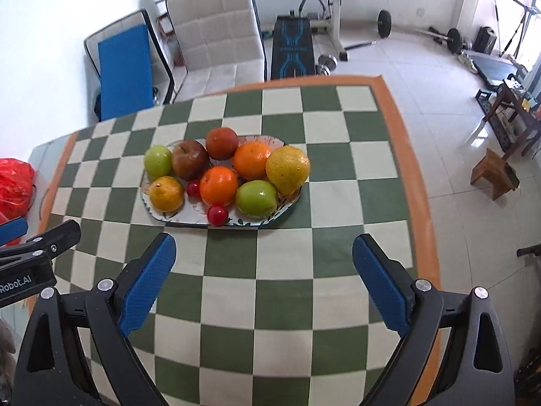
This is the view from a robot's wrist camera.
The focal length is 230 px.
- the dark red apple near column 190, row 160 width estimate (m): 0.061
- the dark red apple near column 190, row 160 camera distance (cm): 34.7
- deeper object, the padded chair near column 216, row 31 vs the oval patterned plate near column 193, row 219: padded chair
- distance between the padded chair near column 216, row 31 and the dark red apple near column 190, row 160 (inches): 33.4
